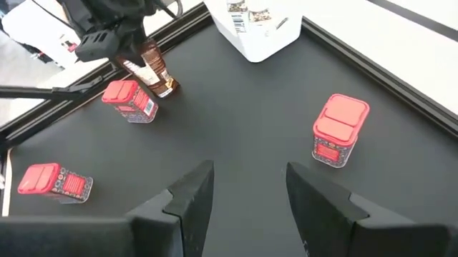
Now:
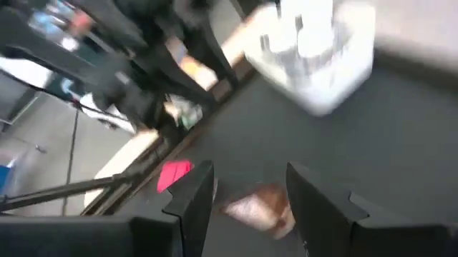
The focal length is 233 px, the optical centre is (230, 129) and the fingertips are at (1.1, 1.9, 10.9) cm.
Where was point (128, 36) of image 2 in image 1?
out of view
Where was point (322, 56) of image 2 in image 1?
[264, 12]
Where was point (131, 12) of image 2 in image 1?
out of view
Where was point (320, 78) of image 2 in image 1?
[261, 31]
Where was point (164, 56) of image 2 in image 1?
out of view
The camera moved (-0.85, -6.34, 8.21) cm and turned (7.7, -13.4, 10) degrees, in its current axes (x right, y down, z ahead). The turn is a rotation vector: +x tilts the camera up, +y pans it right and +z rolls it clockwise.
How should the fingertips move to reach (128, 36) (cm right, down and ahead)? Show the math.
Same point in image 1: out of view, so can't triangulate
Estimated depth ~ 21.0 cm
Right of the camera ~ -9.3 cm
Down from the camera ~ -8.5 cm
Offset = (right, down, depth) - fingertips = (-9.3, -8.5, 21.0) - (1.1, 1.9, 10.9) = (-10.4, -10.4, 10.1) cm
Between the fingers? no
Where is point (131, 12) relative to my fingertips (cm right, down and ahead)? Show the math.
Same point in image 1: out of view, so can't triangulate
Estimated depth ~ 20.8 cm
Right of the camera ~ -9.0 cm
Down from the camera ~ -10.6 cm
Offset = (right, down, depth) - fingertips = (-9.0, -10.6, 20.8) - (1.1, 1.9, 10.9) = (-10.1, -12.5, 9.9) cm
Between the fingers? no
